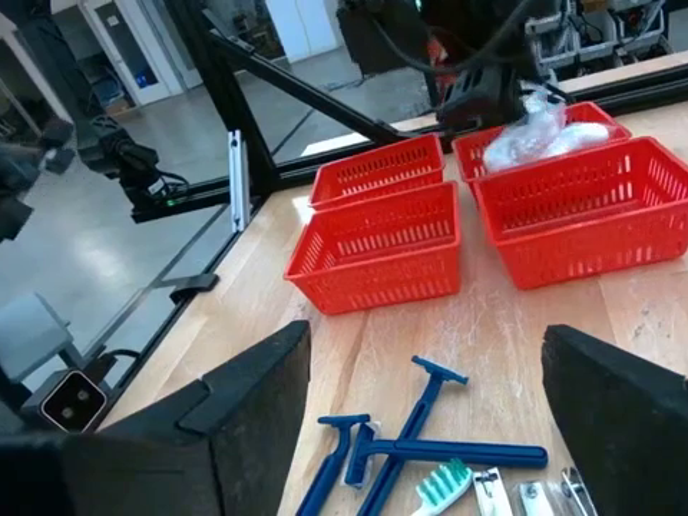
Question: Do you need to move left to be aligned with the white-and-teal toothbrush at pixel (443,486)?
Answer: No.

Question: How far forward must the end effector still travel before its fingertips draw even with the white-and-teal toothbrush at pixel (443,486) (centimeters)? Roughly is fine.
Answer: 10cm.

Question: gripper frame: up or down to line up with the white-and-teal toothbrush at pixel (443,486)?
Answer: Down.

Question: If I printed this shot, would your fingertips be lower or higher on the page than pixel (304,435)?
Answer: Higher.

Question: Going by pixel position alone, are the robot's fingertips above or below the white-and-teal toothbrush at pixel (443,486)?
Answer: Above.

